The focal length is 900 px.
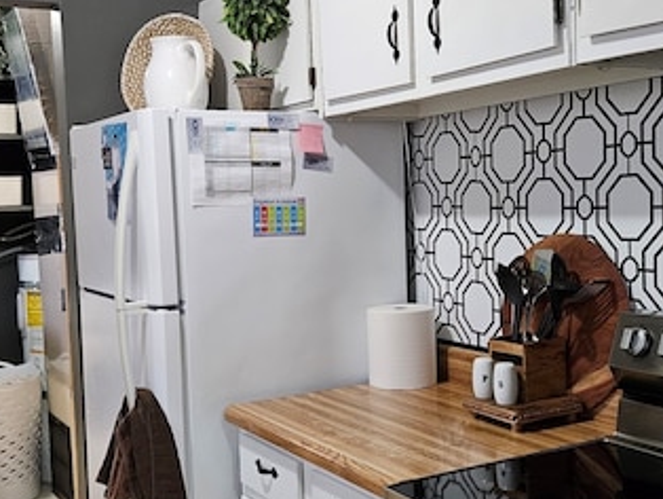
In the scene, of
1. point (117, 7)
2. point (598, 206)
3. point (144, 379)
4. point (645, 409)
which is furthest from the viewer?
point (117, 7)

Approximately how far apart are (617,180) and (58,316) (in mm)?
2955

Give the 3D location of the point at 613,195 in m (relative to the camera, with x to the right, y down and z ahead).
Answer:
(0.61, -0.12, 1.93)

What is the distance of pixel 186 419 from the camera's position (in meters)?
2.26

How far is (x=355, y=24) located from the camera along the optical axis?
7.14ft

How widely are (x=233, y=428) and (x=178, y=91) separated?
3.00 feet

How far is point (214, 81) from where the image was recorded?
289cm

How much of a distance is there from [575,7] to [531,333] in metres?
0.70

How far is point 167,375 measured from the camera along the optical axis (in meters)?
2.24

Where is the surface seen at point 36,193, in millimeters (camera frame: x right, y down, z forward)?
(-1402, -266, 4348)

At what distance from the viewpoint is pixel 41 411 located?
443cm

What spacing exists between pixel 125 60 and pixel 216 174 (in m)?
0.71

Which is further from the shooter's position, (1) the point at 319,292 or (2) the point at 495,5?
(1) the point at 319,292

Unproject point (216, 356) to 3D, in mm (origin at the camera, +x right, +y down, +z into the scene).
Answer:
(-289, 269, 2281)

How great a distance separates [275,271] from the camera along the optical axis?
236 centimetres

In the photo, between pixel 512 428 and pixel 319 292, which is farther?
pixel 319 292

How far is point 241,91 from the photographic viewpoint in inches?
99.0

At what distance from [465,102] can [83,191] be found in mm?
1166

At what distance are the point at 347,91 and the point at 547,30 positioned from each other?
0.72 meters

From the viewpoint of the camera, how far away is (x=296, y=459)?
6.55 feet

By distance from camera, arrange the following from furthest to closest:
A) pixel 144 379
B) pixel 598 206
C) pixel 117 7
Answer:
pixel 117 7 > pixel 144 379 > pixel 598 206

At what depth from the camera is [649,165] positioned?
1.84 m

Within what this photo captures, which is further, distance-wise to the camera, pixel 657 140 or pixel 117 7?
pixel 117 7
